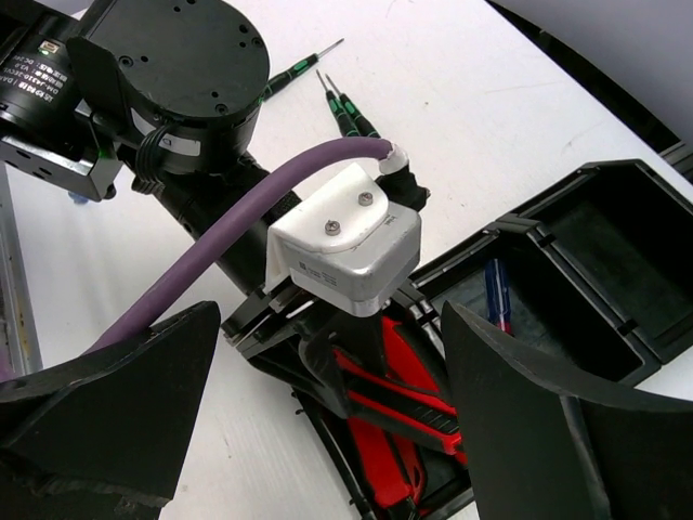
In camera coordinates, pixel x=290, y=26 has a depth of 617 millimetres.
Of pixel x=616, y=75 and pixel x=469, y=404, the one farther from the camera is pixel x=616, y=75.
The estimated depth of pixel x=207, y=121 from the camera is 161 millimetres.
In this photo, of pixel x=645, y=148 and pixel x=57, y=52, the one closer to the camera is pixel x=57, y=52.
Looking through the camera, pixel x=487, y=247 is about 399 millimetres away.
